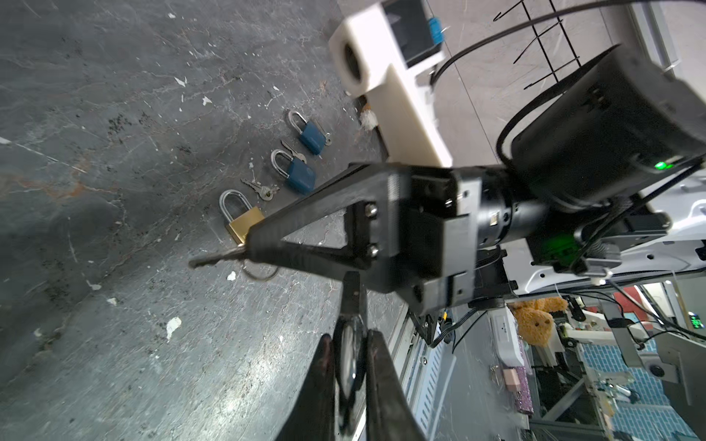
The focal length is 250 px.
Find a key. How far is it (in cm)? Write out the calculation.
Pixel: (298, 155)
Endpoints: (281, 143), (306, 161)
Size in the image = sqrt((306 - 281)**2 + (161 - 143)**2) = 31 px
Real size ~ 3.9 cm
Depth = focal length * real size / size in the image = 250 * 3.9 / 31 = 31.5 cm
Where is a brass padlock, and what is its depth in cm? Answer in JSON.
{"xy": [239, 225], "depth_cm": 22.7}
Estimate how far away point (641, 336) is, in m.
0.612
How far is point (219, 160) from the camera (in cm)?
24.3
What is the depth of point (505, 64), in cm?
56.7
